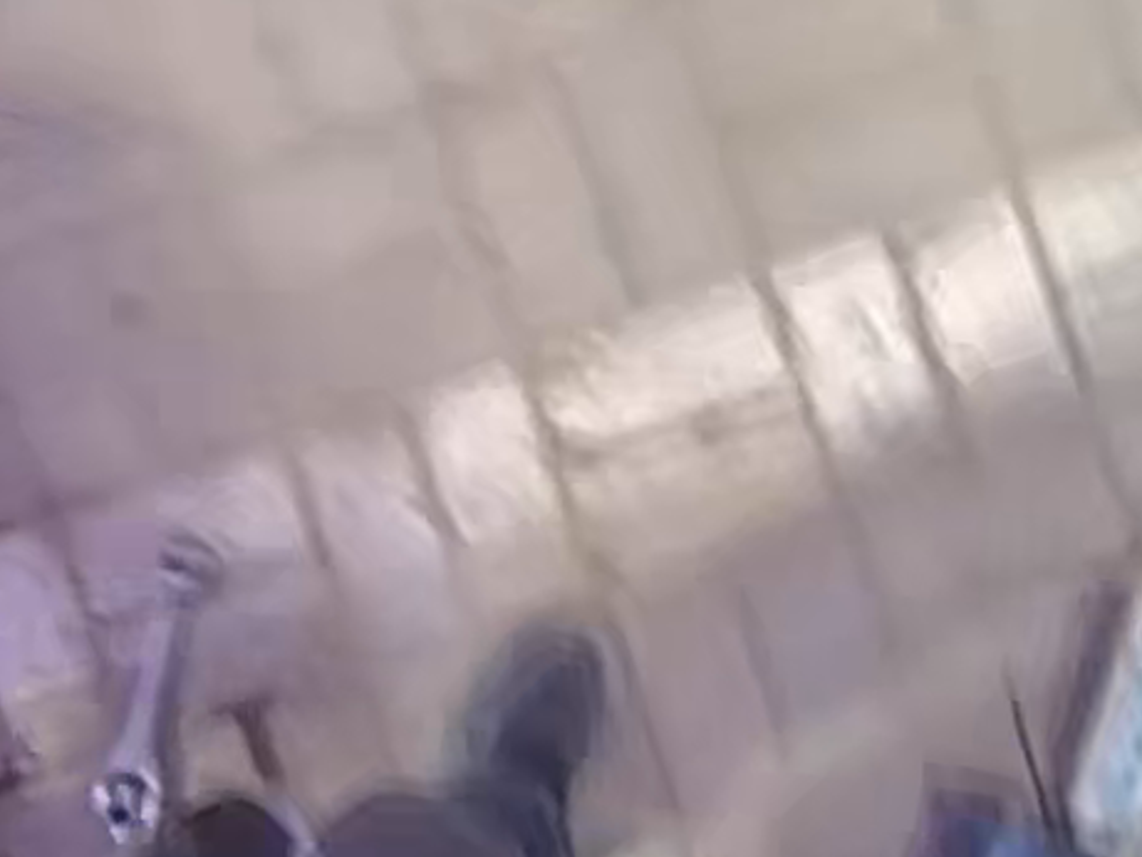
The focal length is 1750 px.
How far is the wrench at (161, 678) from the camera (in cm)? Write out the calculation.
Edges: (209, 542), (117, 849)
Real span across the line of sight ≈ 25.7 cm
Apparent span = √((209 - 117)² + (849 - 542)²) = 320 px
Depth = focal length · real span / apparent span = 1750 · 25.7 / 320 = 140.5 cm
